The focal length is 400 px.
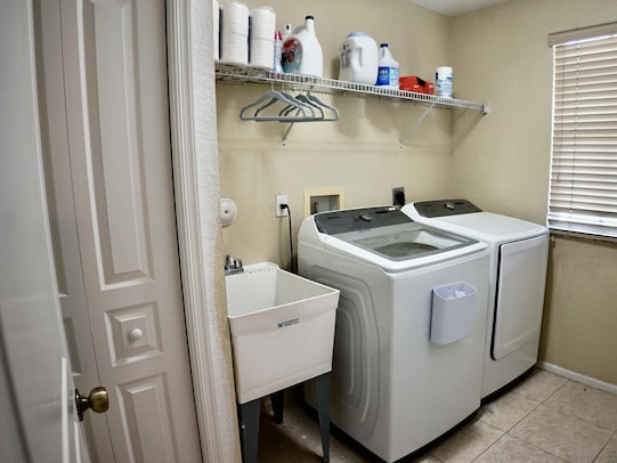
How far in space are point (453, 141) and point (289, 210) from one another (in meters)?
1.54

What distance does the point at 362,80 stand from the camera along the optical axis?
2126 millimetres

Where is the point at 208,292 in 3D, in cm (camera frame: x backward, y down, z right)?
(-134, 20, -33)

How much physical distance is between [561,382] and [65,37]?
3.05 m

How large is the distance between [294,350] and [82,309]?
81cm

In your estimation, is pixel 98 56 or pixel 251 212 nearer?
pixel 98 56

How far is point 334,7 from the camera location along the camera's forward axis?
2237 millimetres

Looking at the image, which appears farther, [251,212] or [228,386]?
[251,212]

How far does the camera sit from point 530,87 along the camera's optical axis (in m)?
2.49

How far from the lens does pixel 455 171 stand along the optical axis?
2995 mm

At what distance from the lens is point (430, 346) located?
5.91 feet

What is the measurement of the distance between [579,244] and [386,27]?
5.93ft

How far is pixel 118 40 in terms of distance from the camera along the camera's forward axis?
1167 mm

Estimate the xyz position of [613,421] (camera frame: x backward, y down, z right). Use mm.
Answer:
(-2097, 1040, 1667)

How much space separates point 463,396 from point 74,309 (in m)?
1.79

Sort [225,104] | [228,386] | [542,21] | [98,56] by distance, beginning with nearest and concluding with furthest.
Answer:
[98,56] → [228,386] → [225,104] → [542,21]

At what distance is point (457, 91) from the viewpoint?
114 inches

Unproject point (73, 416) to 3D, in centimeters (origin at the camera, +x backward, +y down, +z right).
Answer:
(-71, 32, -40)

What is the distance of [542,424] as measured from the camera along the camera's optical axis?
2.09 metres

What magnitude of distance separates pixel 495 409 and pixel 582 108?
185 centimetres

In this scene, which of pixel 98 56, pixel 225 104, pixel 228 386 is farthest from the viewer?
pixel 225 104

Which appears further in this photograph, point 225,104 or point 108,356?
point 225,104

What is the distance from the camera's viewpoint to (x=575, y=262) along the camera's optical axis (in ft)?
7.96
